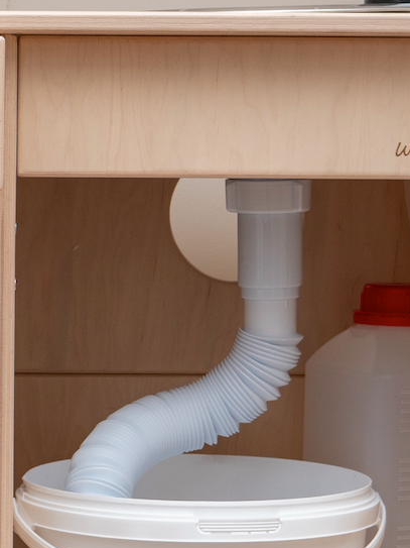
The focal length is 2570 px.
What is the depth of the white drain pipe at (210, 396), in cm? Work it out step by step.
Opposite edges: (307, 179), (126, 497)
True size ≈ 25.5 cm
Size in pixels = √((307 - 126)² + (497 - 179)²) = 366 px
Depth = focal length · true size / size in pixels = 2570 · 25.5 / 366 = 179.1 cm
